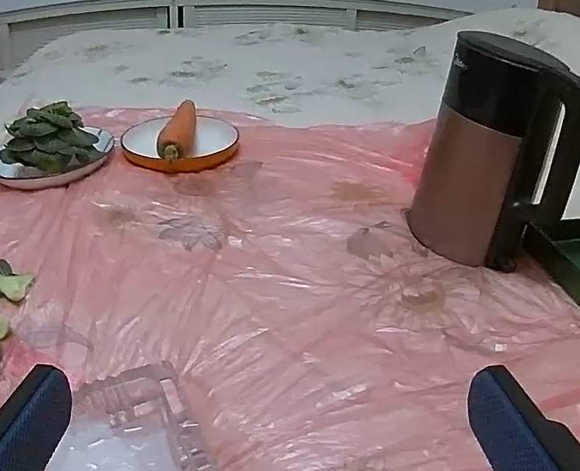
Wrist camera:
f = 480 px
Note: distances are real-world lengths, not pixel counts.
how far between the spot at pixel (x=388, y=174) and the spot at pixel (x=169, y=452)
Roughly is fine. 19 inches.
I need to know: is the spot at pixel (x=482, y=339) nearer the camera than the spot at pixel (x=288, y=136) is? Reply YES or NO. YES.
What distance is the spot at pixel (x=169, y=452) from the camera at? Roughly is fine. 11 inches.
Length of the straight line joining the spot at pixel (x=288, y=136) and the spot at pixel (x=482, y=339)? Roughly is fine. 18 inches.
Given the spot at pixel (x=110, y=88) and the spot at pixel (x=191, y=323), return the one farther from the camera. The spot at pixel (x=110, y=88).
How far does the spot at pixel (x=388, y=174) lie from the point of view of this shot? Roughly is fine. 25 inches.
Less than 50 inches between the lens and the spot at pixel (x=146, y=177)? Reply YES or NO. YES.
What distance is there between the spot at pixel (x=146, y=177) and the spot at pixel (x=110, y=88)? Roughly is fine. 17 inches.
